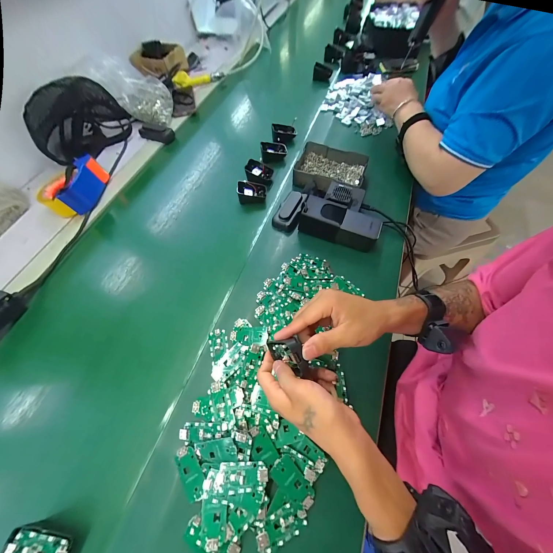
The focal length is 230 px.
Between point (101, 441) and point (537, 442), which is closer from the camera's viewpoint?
point (537, 442)

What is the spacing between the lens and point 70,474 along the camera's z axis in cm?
48.9

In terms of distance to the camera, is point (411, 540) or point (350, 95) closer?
point (411, 540)

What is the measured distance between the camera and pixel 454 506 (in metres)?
0.187

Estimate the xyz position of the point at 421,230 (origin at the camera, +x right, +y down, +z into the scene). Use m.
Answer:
(0.417, -0.132, 0.671)

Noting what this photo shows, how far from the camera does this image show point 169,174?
2.459ft

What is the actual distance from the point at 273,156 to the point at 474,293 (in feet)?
1.756

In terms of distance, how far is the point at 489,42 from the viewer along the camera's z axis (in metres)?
0.437

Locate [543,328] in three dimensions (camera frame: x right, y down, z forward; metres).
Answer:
(0.252, 0.049, 0.220)

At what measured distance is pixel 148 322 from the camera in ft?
2.150

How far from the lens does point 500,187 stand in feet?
1.798

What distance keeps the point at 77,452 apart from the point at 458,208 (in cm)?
107.1

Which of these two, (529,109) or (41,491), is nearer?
(529,109)

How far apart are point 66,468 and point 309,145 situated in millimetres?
905

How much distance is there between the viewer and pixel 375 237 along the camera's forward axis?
45.0 cm

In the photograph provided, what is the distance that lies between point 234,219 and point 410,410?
530 millimetres

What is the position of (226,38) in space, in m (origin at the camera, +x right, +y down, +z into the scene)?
(-0.231, -1.104, 1.081)

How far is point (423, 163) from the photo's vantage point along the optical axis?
1.615ft

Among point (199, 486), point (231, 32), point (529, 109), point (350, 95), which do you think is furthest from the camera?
point (231, 32)

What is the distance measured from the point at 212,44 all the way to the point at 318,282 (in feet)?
4.209

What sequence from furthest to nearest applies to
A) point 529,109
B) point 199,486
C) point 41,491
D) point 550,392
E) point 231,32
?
1. point 231,32
2. point 41,491
3. point 529,109
4. point 199,486
5. point 550,392

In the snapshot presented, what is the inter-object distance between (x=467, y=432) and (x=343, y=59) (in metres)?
1.255

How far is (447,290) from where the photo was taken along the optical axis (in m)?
0.358
